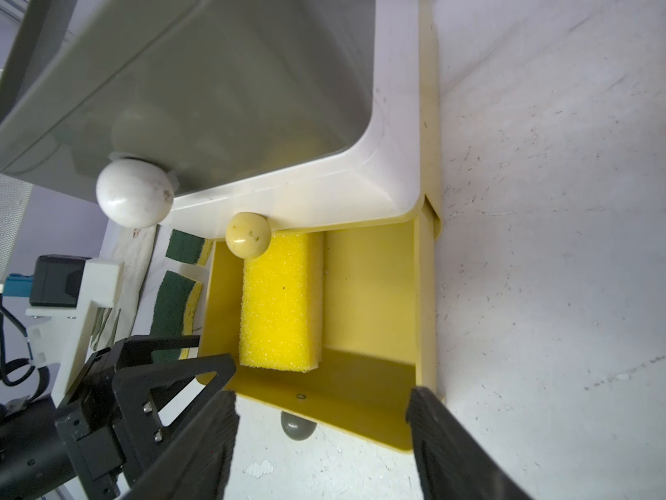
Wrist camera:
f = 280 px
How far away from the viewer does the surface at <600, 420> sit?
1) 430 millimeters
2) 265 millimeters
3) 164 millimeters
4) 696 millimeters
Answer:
3)
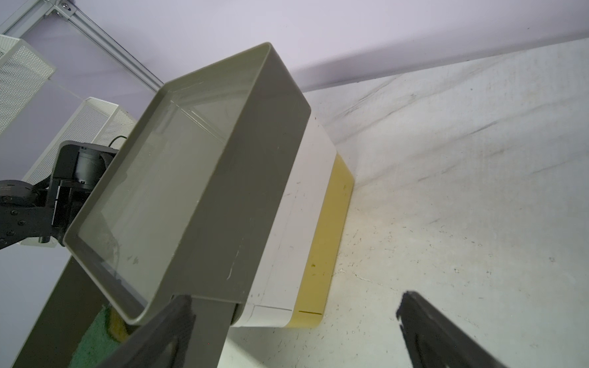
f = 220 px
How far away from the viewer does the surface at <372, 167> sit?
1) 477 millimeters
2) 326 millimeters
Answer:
2)
